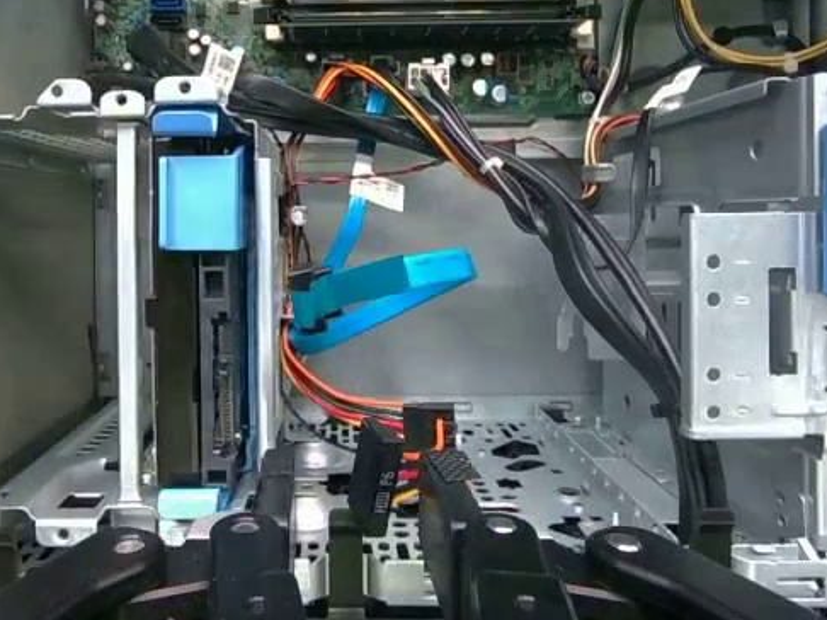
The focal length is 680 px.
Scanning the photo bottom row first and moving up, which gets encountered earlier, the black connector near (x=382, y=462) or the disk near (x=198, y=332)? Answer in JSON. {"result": "the black connector"}
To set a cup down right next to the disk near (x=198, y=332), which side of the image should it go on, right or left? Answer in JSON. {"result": "left"}
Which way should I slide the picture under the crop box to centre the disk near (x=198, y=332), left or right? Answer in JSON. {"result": "right"}
